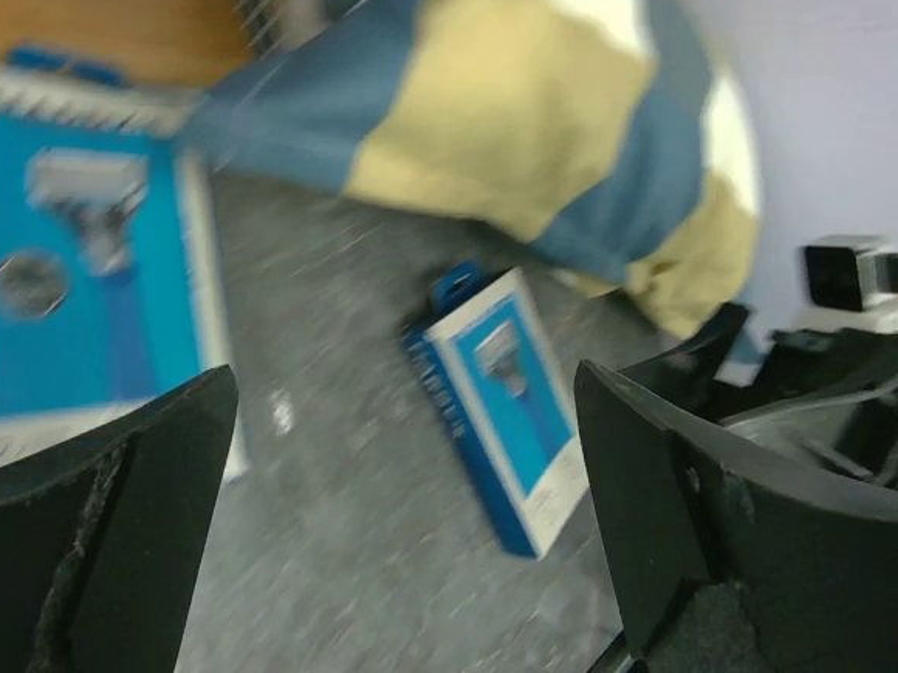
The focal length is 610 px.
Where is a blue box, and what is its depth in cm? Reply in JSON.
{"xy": [476, 347], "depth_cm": 43.5}
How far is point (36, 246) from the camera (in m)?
0.251
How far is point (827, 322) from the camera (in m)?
0.363
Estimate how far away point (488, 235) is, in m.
0.531
